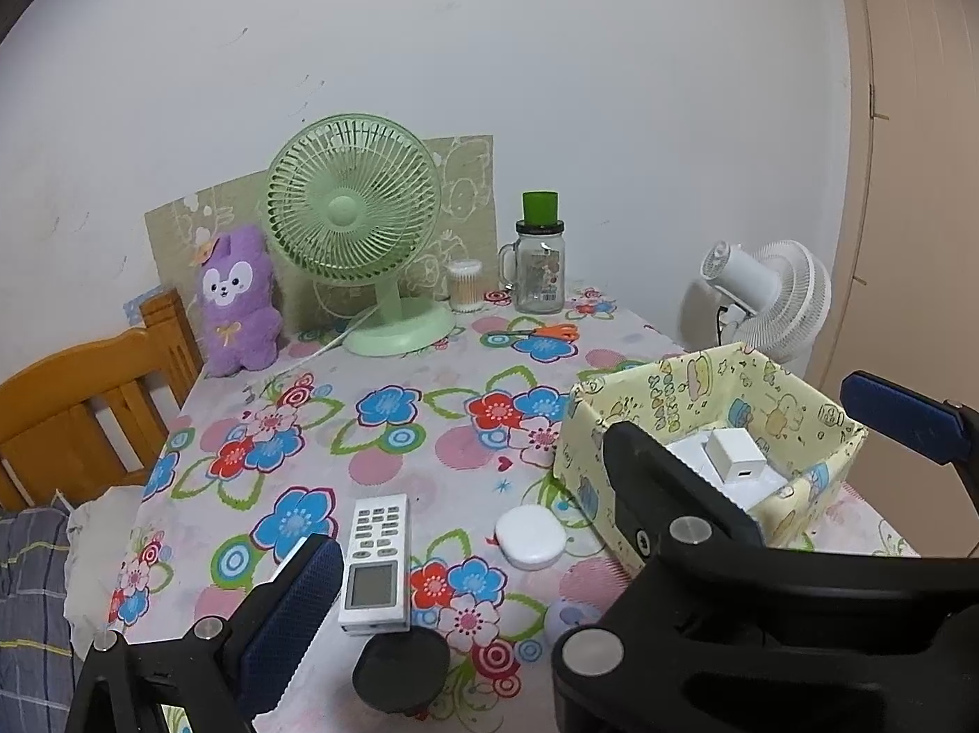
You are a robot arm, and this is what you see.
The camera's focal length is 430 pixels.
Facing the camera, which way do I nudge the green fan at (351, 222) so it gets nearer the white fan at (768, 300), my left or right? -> Left
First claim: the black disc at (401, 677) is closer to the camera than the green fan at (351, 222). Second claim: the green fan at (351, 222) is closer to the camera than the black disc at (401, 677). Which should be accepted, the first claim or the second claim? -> The first claim
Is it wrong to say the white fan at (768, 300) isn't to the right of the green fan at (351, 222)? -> Yes
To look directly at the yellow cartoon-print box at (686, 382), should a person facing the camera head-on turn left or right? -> Left
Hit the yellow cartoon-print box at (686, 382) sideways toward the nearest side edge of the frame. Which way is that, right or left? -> Right
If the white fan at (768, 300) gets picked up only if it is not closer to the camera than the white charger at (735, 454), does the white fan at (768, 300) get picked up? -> Yes
